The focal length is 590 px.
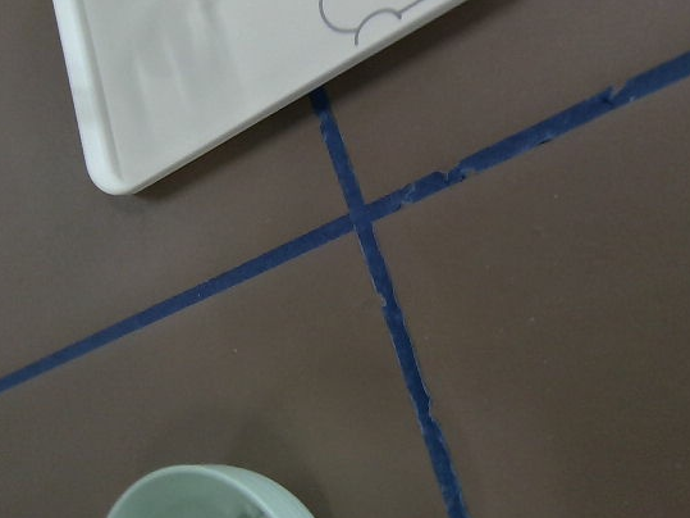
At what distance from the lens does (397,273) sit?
0.295 m

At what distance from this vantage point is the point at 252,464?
328 millimetres

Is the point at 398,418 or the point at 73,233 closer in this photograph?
the point at 398,418

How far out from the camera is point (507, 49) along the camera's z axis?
27.6cm

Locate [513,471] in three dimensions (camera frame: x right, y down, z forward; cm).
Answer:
(7.5, 9.4, 26.2)

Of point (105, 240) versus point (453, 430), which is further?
point (105, 240)

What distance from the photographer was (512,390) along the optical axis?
0.265 m

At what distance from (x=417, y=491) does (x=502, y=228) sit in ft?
0.427

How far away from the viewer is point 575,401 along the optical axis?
0.252 metres

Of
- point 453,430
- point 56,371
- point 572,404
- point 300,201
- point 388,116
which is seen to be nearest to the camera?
point 572,404

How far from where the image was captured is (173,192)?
37.0 cm

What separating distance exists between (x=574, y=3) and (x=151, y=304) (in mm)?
288

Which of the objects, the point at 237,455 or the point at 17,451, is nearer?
the point at 237,455

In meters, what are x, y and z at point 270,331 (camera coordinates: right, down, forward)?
(-0.041, 0.040, 0.329)

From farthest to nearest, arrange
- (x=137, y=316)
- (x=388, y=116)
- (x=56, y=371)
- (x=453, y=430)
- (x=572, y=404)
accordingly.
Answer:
(x=56, y=371), (x=137, y=316), (x=388, y=116), (x=453, y=430), (x=572, y=404)

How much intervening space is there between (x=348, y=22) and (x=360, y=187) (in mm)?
91

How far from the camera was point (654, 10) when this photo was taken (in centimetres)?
24.7

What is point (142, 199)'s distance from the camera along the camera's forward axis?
15.05 inches

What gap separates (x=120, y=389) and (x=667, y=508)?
1.007 ft

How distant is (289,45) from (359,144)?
0.075 m

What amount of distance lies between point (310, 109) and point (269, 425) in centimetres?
17.4

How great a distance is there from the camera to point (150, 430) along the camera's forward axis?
14.39 inches

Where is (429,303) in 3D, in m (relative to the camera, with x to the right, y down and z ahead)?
(0.041, 0.021, 0.286)
